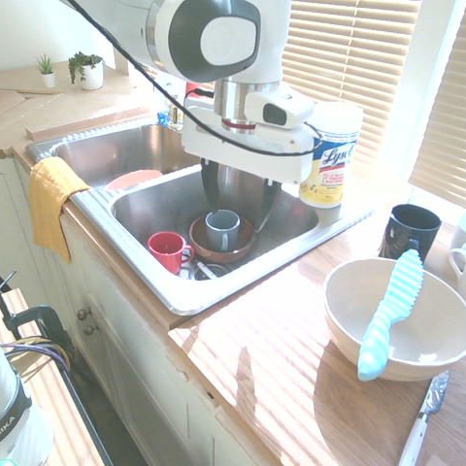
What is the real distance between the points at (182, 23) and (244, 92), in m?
0.121
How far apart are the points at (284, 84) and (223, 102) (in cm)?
8.5
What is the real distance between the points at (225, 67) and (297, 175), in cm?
16.7
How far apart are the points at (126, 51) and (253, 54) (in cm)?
15.8
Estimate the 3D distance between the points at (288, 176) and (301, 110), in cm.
8.6
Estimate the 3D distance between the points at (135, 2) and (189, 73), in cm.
10.3
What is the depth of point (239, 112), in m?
0.468
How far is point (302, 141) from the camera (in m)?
0.458
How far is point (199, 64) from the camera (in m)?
0.379
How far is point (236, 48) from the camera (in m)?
0.387
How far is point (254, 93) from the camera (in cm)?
45.0
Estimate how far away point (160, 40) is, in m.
0.375
